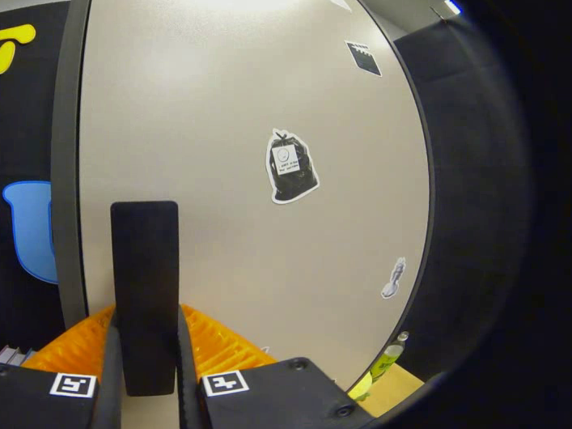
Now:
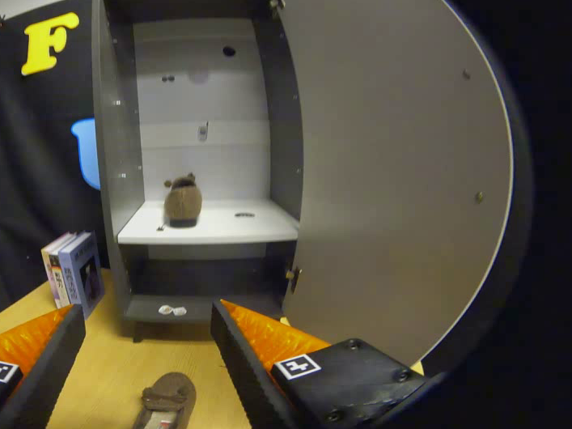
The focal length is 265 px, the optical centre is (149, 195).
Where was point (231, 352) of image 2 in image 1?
on the gripper
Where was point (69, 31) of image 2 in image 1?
[19, 46]
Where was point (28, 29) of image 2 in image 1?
out of view
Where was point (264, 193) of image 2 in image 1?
hidden
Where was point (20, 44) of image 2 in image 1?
out of view
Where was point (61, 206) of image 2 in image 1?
out of view
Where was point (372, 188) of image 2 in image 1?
out of view
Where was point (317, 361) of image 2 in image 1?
on the gripper
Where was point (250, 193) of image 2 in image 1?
hidden
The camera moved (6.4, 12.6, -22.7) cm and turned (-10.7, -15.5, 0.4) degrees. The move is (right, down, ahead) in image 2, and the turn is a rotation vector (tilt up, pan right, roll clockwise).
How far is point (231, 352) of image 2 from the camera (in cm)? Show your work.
Same point in image 1: it moves with the camera, so can't triangulate
Depth ≈ 10.0 cm
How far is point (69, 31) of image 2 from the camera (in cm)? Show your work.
Same point in image 1: (19, 46)
Lens distortion: too large to triangulate
Depth ≈ 85.2 cm
